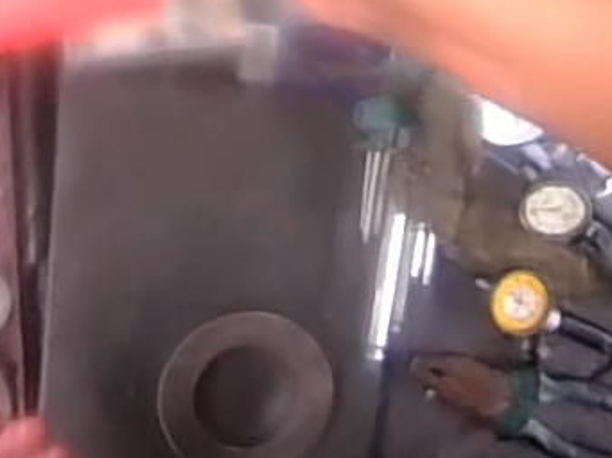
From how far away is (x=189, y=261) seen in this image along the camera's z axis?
56.8 cm

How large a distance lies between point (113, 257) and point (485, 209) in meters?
0.227

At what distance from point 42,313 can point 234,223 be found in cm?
12.0

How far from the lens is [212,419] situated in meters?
0.586

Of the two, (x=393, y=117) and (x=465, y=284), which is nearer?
(x=393, y=117)

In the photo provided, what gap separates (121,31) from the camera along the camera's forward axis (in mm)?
560

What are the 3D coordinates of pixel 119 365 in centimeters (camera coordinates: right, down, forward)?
(-10.5, 7.7, 56.7)

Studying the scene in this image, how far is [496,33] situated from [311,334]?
0.860 ft

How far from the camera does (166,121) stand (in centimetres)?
55.1

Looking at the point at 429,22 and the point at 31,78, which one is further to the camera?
the point at 31,78

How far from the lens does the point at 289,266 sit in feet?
1.906

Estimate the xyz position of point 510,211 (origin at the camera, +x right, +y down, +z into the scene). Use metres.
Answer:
(0.124, -0.011, 0.623)

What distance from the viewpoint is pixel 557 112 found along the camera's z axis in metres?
0.394

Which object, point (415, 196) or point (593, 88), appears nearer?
point (593, 88)

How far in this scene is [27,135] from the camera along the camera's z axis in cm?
55.1

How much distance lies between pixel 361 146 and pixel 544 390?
0.660ft

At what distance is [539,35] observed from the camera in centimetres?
37.0

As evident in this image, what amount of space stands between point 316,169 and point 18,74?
0.173m

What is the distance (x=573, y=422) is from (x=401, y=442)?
0.106 meters

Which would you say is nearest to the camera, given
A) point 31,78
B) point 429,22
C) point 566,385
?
point 429,22

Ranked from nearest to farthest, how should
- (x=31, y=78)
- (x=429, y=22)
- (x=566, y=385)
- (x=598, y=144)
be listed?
(x=429, y=22) → (x=598, y=144) → (x=31, y=78) → (x=566, y=385)

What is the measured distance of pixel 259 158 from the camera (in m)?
0.569

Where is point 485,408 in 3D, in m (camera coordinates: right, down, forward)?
(0.111, 0.112, 0.636)
